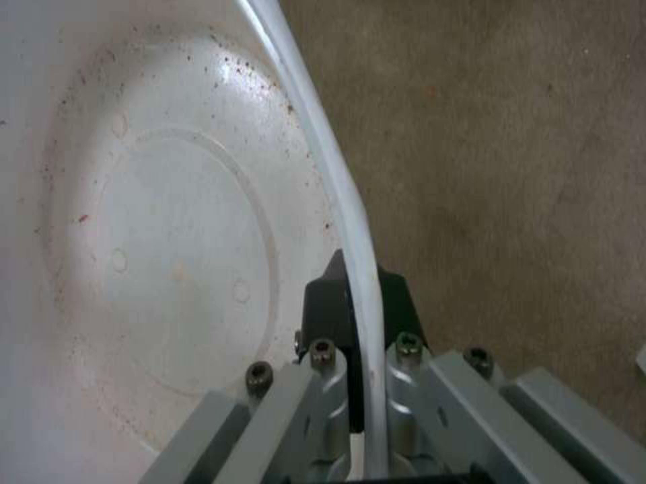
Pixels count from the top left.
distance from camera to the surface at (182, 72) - 6.7 in
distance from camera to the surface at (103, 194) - 7.4 in
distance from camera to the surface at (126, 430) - 7.8 in
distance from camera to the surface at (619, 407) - 24.0 in
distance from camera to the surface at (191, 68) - 6.6 in
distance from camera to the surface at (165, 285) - 7.6 in
